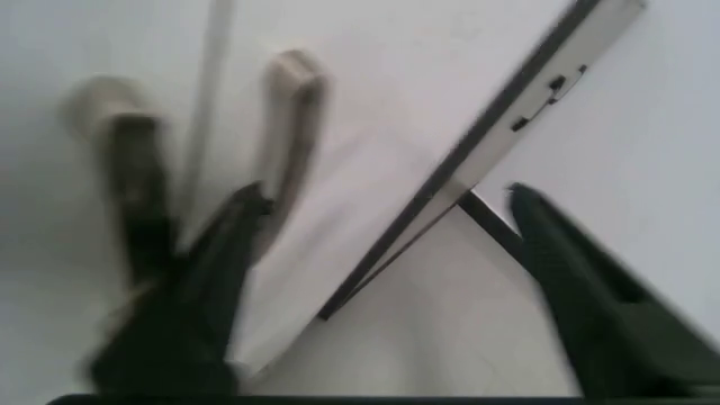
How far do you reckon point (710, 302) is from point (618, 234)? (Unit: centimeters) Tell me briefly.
About 31.1 centimetres.

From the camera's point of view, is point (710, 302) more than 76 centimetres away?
Yep

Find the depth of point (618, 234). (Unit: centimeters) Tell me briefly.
The depth is 104.3 centimetres.

